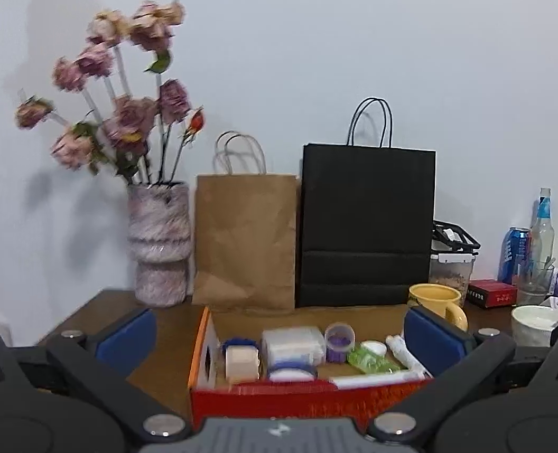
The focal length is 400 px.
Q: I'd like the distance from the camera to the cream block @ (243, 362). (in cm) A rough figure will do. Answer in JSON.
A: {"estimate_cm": 49}
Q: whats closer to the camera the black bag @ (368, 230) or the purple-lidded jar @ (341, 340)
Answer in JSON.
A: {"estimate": "purple-lidded jar"}
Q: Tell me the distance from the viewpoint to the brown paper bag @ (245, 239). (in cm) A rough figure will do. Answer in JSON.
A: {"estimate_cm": 77}
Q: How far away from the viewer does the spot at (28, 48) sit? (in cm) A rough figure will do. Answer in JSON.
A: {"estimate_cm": 77}
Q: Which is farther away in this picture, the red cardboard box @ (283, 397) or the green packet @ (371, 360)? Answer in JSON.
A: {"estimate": "green packet"}
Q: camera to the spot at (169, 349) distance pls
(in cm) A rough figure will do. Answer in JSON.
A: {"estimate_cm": 58}
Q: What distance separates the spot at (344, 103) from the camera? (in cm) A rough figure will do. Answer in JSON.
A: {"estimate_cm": 79}
